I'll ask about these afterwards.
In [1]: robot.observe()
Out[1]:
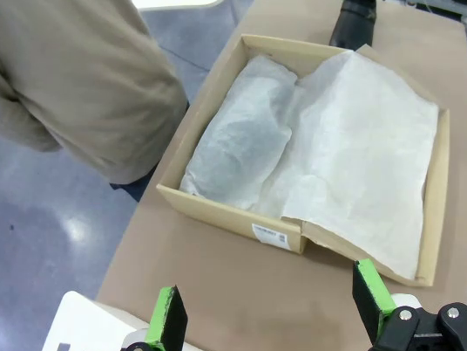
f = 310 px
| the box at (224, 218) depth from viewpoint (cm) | 44.5 |
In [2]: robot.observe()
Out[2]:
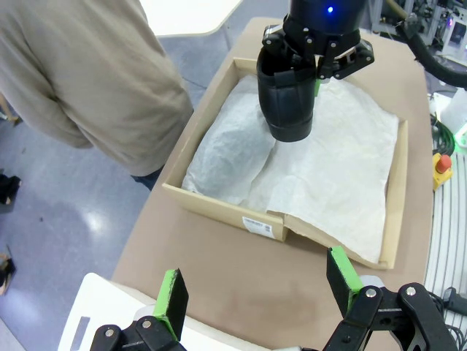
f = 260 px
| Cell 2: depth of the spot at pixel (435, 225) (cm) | 54.8 |
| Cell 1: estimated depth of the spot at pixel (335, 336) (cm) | 40.2 |
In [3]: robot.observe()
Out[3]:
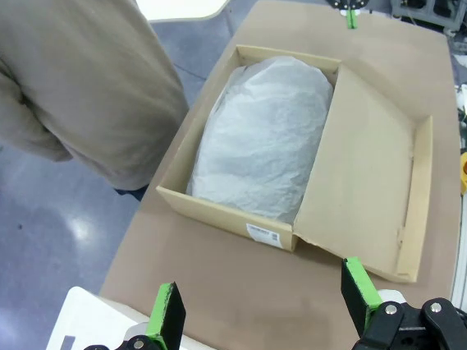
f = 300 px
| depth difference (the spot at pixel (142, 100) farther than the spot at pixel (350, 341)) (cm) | 17.0 |
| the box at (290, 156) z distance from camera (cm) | 42.4 |
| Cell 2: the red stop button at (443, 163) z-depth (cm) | 54.0 |
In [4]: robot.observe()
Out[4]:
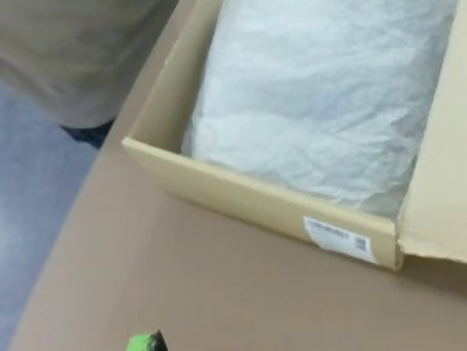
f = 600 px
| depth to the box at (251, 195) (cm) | 42.7 |
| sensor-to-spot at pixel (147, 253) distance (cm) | 52.8 |
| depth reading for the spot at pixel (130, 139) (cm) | 44.5 |
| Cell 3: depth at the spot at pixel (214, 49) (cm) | 201.8 |
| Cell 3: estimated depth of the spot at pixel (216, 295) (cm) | 45.6 |
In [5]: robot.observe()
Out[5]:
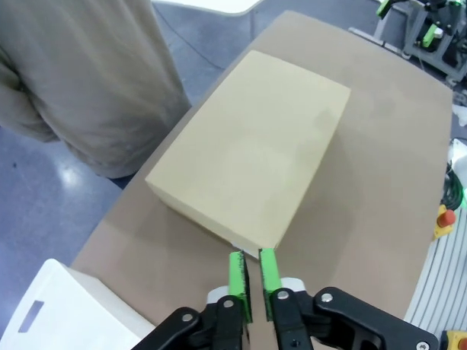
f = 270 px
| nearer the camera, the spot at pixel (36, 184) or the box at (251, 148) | box at (251, 148) |
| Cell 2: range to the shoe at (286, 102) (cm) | 27.4 |
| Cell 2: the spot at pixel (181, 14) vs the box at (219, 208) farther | spot at pixel (181, 14) |
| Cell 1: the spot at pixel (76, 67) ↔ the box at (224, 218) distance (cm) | 33.1 |
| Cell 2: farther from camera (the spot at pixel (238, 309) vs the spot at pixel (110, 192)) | spot at pixel (110, 192) |
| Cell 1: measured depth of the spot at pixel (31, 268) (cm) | 150.6 |
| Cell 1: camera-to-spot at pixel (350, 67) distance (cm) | 44.0 |
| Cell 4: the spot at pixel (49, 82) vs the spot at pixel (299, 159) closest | spot at pixel (299, 159) |
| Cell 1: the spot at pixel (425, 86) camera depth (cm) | 57.1 |
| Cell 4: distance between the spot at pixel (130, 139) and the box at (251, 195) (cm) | 10.1 |
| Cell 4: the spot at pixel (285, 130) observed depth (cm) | 41.4 |
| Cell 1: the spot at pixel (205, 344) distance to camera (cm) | 43.1 |
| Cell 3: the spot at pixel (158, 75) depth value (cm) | 57.3 |
